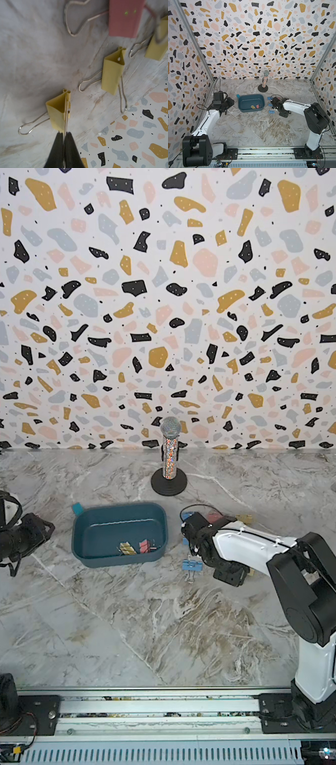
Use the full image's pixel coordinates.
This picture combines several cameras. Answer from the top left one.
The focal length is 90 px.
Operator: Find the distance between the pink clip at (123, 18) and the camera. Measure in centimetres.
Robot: That's 7.2cm.
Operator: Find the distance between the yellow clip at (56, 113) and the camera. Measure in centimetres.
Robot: That's 9.1cm.
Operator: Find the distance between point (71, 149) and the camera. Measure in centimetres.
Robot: That's 6.9cm.
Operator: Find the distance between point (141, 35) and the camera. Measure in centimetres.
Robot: That's 12.9cm.
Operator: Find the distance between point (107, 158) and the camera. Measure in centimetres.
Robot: That's 42.7cm.
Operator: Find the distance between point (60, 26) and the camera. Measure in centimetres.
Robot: That's 5.9cm.
